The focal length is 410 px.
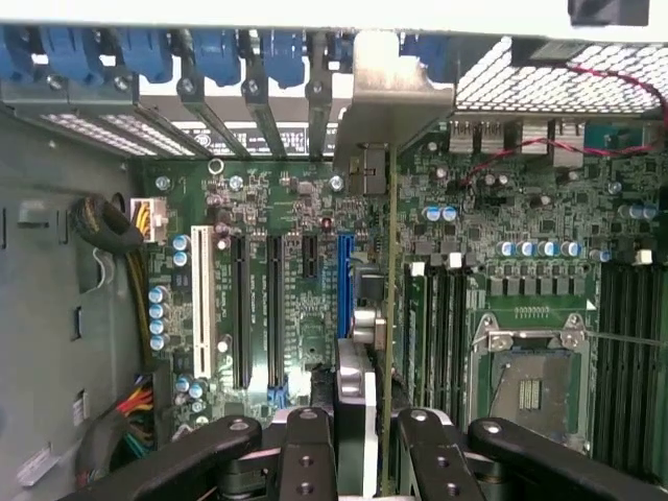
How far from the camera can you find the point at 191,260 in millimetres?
234

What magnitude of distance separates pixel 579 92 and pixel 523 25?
10.9cm

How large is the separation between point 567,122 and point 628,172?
0.234 ft

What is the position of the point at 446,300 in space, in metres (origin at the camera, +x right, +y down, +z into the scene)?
(0.067, 0.027, 0.244)

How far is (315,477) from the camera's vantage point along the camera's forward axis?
0.252 ft

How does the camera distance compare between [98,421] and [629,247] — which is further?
[629,247]

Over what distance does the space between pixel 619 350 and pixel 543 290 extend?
6.5 cm

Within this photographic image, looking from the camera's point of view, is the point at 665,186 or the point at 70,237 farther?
the point at 665,186

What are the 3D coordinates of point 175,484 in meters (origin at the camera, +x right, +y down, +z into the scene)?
(-0.031, 0.045, 0.080)

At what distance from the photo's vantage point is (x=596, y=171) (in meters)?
0.25

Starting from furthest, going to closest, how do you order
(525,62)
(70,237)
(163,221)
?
(163,221)
(70,237)
(525,62)

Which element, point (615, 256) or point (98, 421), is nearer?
point (98, 421)

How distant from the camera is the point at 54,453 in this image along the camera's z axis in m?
0.17

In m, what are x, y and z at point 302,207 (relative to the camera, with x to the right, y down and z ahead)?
(-0.018, -0.028, 0.241)

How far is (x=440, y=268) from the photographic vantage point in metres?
0.24

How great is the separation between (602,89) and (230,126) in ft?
0.52

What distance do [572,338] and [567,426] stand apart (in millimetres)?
57

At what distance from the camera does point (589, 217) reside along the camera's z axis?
0.25m

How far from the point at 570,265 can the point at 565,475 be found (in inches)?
7.90

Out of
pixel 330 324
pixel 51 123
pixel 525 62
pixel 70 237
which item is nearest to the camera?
pixel 525 62

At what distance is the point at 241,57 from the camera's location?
125 millimetres

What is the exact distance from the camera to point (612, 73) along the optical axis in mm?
134

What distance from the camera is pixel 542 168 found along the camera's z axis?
23.0cm
